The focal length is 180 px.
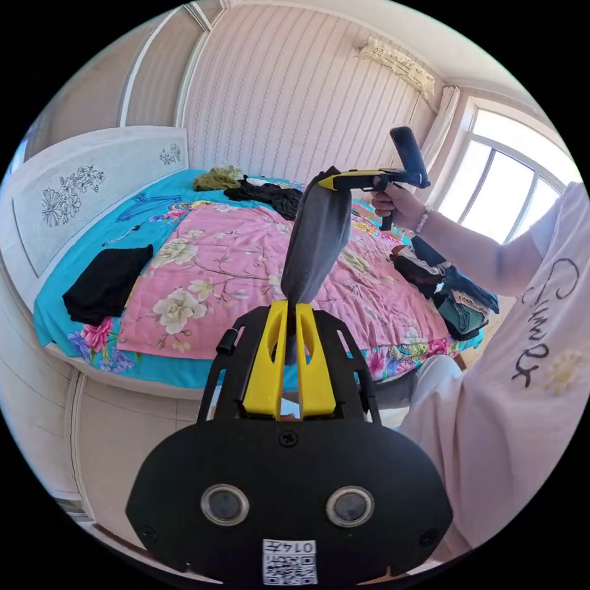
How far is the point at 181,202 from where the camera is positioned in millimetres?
829

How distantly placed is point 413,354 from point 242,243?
2.438 ft

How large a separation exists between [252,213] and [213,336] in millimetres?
684

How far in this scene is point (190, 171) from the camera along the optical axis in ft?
4.436

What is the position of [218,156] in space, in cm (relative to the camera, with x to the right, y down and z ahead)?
(-81.7, -149.8, 145.3)

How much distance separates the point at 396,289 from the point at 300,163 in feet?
5.967

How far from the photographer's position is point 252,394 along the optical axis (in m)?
0.063

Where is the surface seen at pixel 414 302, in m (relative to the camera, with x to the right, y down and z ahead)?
(0.519, 0.028, 0.662)

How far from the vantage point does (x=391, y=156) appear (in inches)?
64.09

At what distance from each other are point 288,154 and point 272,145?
200mm

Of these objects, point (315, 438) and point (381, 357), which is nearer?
point (315, 438)

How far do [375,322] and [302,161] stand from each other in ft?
6.499

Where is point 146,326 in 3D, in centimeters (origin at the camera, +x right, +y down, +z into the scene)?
(-34.5, 6.8, 31.7)

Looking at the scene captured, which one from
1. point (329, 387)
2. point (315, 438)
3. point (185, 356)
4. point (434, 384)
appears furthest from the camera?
point (434, 384)

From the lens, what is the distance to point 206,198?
3.038 ft

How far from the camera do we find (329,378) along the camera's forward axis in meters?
0.070

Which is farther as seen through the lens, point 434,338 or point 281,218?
point 281,218

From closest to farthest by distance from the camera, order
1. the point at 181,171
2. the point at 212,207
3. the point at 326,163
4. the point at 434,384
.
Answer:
the point at 434,384, the point at 212,207, the point at 181,171, the point at 326,163

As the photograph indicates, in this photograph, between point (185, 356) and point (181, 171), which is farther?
point (181, 171)

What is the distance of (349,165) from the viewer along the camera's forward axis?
1.731 metres

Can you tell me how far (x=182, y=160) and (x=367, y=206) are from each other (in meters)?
2.133

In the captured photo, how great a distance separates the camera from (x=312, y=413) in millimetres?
58

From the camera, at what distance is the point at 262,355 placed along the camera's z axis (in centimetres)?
7.9
